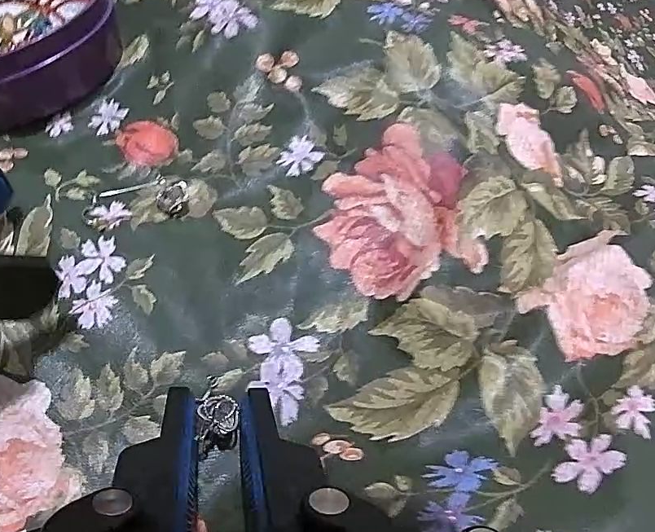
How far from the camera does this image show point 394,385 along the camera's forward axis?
13.0 cm

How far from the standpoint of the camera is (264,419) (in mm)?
102

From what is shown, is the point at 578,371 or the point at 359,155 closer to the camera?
the point at 578,371

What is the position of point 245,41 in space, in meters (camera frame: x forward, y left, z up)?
(0.172, 0.027, 0.084)

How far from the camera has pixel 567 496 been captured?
0.088 meters

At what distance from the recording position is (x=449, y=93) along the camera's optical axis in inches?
6.71

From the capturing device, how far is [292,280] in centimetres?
14.8

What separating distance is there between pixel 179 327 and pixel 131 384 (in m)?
0.021

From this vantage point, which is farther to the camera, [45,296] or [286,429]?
[286,429]

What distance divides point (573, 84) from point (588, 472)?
0.549ft

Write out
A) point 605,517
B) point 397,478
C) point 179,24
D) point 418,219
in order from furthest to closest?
point 179,24 → point 418,219 → point 397,478 → point 605,517

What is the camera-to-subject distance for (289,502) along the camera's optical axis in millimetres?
78

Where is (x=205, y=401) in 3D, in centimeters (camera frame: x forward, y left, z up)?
(11.7, 2.9, -3.3)

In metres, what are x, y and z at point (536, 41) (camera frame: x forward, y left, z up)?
(0.213, -0.107, 0.106)

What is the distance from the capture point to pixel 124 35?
0.179 m

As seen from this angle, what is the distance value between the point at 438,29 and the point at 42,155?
0.520ft

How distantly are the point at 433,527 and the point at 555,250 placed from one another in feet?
0.314

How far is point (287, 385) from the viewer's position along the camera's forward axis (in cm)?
13.5

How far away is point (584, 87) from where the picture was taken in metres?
0.200

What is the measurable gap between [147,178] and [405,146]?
0.285ft

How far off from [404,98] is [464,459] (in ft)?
0.391

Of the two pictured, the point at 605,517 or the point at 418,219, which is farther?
the point at 418,219

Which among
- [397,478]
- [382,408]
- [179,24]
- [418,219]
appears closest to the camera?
[397,478]
